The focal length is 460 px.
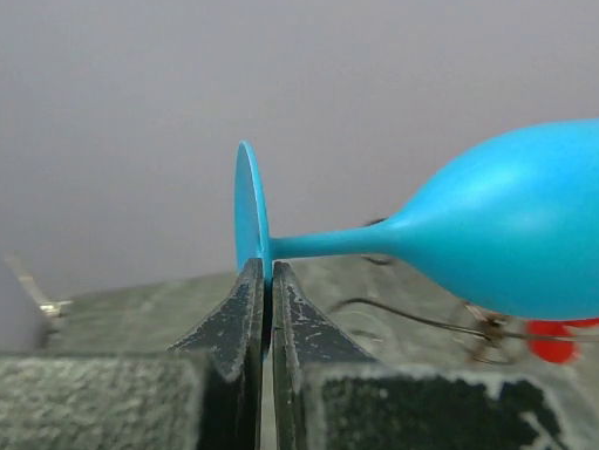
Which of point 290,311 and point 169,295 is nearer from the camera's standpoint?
point 290,311

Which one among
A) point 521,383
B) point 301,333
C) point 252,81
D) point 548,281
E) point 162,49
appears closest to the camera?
point 521,383

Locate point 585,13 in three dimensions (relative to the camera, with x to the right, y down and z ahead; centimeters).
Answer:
(34.6, -25.7, 56.3)

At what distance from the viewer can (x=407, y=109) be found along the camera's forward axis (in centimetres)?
62.5

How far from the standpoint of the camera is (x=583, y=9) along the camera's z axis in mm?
560

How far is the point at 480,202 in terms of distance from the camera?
6.25 inches

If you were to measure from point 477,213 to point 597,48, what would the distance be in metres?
0.598

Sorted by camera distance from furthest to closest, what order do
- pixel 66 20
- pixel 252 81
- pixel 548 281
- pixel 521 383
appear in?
pixel 252 81
pixel 66 20
pixel 548 281
pixel 521 383

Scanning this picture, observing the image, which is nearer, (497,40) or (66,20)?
(66,20)

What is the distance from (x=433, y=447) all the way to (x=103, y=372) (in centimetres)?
2.5

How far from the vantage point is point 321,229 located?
762mm

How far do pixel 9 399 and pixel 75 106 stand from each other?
558 millimetres

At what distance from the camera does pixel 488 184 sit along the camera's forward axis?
0.160 metres

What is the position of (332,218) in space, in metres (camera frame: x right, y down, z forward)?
(0.052, -0.011, 0.749)

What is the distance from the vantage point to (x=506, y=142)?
0.561 ft

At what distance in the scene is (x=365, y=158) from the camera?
26.45 inches

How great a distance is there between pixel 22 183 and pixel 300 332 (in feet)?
1.991

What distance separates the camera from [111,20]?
458 mm

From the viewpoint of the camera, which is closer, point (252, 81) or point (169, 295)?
point (252, 81)

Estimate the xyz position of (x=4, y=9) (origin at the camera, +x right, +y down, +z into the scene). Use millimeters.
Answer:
(-290, -211, 426)

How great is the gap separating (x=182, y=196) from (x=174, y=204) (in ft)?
0.064

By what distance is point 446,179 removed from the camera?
0.563 feet

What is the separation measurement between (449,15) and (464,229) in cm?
46.7
